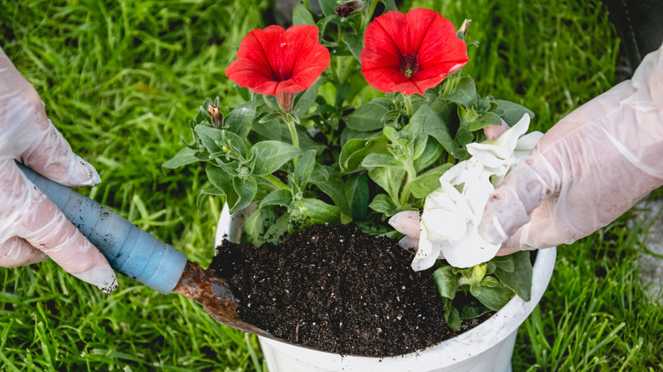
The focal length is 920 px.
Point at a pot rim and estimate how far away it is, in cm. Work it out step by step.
Location: (444, 347)
Edges: (215, 243), (518, 324)
Span in pixels = sqrt((518 - 215)^2 + (324 - 243)^2) = 314 px
Actual span ≈ 20.9 cm
Depth = focal length * actual span / span in pixels = 920 * 20.9 / 314 = 61.2 cm
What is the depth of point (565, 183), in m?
0.58
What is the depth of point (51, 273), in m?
0.79
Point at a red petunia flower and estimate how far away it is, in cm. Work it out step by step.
Location: (410, 51)
Edges: (361, 59), (464, 42)
Span in pixels = sqrt((464 - 361)^2 + (59 - 42)^2) = 104 px
Actual span ≈ 6.6 cm
Depth = focal length * actual span / span in pixels = 920 * 6.6 / 104 = 58.4 cm
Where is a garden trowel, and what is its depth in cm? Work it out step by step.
Location: (144, 255)
Edges: (17, 163), (277, 339)
Span in pixels = sqrt((277 - 17)^2 + (339 - 163)^2) = 314 px
Actual span ≈ 20.9 cm
Depth = focal length * actual span / span in pixels = 920 * 20.9 / 314 = 61.2 cm
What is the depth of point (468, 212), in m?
0.58
